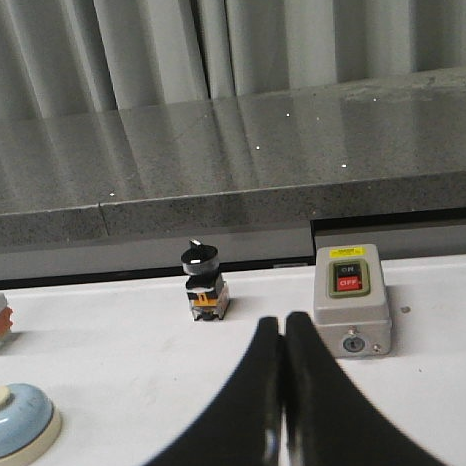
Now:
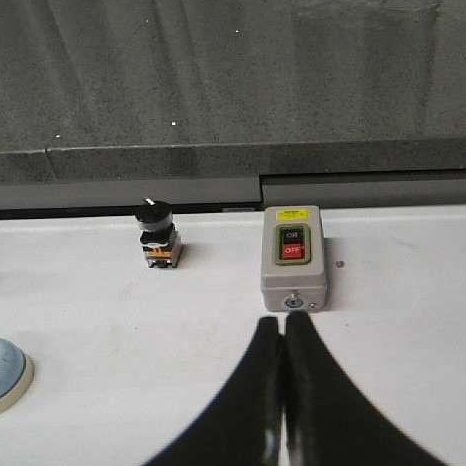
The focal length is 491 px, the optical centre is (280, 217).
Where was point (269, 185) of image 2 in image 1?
[322, 236]
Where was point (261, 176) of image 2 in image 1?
[313, 223]
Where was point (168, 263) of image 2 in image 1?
[214, 315]
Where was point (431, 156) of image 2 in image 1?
out of view
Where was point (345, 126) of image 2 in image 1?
[399, 166]
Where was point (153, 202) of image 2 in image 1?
[200, 243]
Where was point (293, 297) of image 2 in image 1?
[352, 335]
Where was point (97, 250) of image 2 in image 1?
[142, 307]
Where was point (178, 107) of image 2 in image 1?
[229, 166]
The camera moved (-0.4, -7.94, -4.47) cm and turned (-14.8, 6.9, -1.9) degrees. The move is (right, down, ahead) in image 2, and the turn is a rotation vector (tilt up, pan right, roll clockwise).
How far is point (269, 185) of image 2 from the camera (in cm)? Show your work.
Same point in image 1: (322, 236)
Lens distortion: small
Without the rotation = (322, 236) rotated by (14.8, -6.9, 1.9) degrees = (264, 108)
Shift in y = 108 - 185 = -77 px
Pixels from centre = 108 - 217 = -109 px
Depth = (focal length · move down - pixels from centre · move ahead) / shift = (491 · (-7.94) - (-109) · (-4.47)) / (-77) = (-3898.54 - 487.23) / (-77) = -4385.77 / (-77) = 57.0 cm
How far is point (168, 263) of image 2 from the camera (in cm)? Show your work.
Same point in image 1: (214, 315)
Lens distortion: small
Without the rotation = (214, 315) rotated by (14.8, -6.9, 1.9) degrees = (153, 184)
Shift in y = 184 - 263 = -79 px
Pixels from centre = 184 - 217 = -33 px
Depth = (focal length · move down - pixels from centre · move ahead) / shift = (491 · (-7.94) - (-33) · (-4.47)) / (-79) = (-3898.54 - 147.51) / (-79) = -4046.05 / (-79) = 51.2 cm
